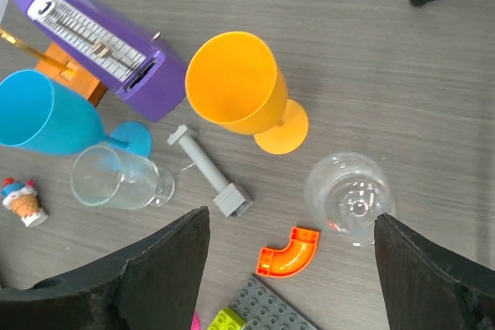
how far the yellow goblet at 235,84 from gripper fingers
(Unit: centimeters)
approx. 26.2 cm
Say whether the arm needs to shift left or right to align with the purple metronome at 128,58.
left
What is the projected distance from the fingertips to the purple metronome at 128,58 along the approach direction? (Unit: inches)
approx. 11.9 in
